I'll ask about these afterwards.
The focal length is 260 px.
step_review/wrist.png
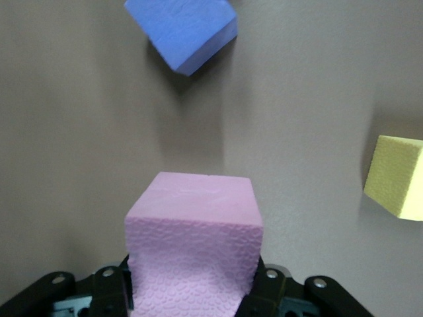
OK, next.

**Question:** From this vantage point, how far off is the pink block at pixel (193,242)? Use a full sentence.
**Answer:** The pink block at pixel (193,242) lies at roughly 10.8 centimetres from the camera.

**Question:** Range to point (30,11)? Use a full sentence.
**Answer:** From the lens, point (30,11) is about 24.5 centimetres away.

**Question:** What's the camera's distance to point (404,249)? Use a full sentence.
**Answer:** In this image, the depth of point (404,249) is roughly 27.0 centimetres.

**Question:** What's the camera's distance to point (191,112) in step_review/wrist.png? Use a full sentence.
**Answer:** Measured from the camera, point (191,112) in step_review/wrist.png is 25.5 centimetres away.

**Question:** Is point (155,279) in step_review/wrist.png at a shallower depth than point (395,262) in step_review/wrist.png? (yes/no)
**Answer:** Yes.

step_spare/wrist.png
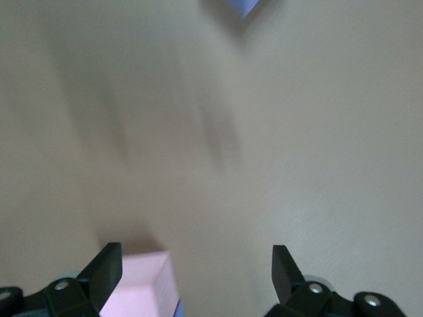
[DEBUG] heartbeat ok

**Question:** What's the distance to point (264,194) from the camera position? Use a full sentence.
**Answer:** The camera's distance to point (264,194) comes out to 26.9 centimetres.

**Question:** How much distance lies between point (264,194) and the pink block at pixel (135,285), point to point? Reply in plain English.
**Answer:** Straight-line distance, point (264,194) to the pink block at pixel (135,285): 15.1 centimetres.

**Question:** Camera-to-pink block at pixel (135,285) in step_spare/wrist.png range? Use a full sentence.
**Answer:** From where the picture was taken, the pink block at pixel (135,285) in step_spare/wrist.png is about 22.9 centimetres away.

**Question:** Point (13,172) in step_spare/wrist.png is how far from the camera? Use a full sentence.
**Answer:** The image puts point (13,172) in step_spare/wrist.png at a depth of 28.4 centimetres.

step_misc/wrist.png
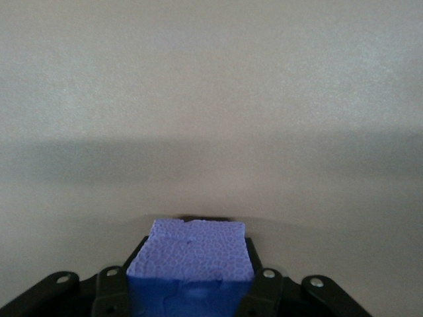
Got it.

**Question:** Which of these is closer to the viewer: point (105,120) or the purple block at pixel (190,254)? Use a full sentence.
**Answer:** Between the purple block at pixel (190,254) and point (105,120), the nearer to the camera turns out to be the purple block at pixel (190,254).

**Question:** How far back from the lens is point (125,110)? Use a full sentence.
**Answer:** The depth of point (125,110) is 16.7 centimetres.

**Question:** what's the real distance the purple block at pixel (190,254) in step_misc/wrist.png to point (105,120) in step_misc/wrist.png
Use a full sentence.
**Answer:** Between the purple block at pixel (190,254) in step_misc/wrist.png and point (105,120) in step_misc/wrist.png, the distance is 10.4 centimetres.

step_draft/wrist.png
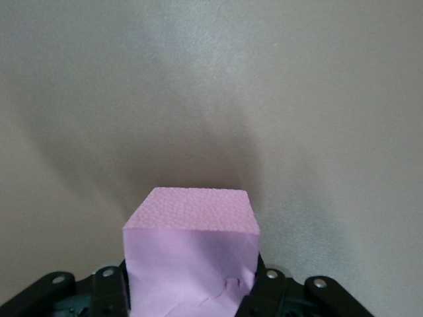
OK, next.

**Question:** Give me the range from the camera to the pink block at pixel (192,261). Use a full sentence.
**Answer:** Along the camera's viewing axis, the pink block at pixel (192,261) is 11.2 centimetres out.

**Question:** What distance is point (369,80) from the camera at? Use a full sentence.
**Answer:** The depth of point (369,80) is 15.6 centimetres.

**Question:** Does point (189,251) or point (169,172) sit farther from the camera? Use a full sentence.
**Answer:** Of point (189,251) and point (169,172), the one sitting further away is point (169,172).

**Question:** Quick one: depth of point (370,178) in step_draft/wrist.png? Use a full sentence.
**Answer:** From the lens, point (370,178) in step_draft/wrist.png is about 16.7 centimetres away.

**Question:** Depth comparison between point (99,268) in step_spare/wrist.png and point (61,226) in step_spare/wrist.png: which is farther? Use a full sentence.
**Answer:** Between point (61,226) in step_spare/wrist.png and point (99,268) in step_spare/wrist.png, the one that lies farther from the camera is point (61,226) in step_spare/wrist.png.

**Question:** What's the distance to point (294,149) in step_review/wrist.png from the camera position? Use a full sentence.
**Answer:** The camera depth at point (294,149) in step_review/wrist.png is 25.5 centimetres.

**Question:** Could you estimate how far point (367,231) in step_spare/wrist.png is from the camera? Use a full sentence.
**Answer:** Relative to the camera, point (367,231) in step_spare/wrist.png sits at a depth of 26.7 centimetres.

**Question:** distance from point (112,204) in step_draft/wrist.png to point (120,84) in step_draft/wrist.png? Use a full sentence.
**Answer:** The straight-line distance between point (112,204) in step_draft/wrist.png and point (120,84) in step_draft/wrist.png is 8.2 centimetres.

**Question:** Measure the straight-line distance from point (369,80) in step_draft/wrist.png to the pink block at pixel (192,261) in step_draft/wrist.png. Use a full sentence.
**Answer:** The Euclidean distance from point (369,80) in step_draft/wrist.png to the pink block at pixel (192,261) in step_draft/wrist.png measures 14.7 centimetres.

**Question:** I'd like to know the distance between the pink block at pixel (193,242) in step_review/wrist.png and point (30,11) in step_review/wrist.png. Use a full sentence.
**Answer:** Point (30,11) in step_review/wrist.png lies at a distance from the pink block at pixel (193,242) in step_review/wrist.png of about 28.1 centimetres.

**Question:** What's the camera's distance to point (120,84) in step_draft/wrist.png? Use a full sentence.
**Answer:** The distance between the lens and point (120,84) in step_draft/wrist.png is 16.3 centimetres.

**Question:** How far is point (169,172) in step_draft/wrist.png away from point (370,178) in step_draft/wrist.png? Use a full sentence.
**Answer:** The distance of point (169,172) in step_draft/wrist.png from point (370,178) in step_draft/wrist.png is about 13.3 centimetres.

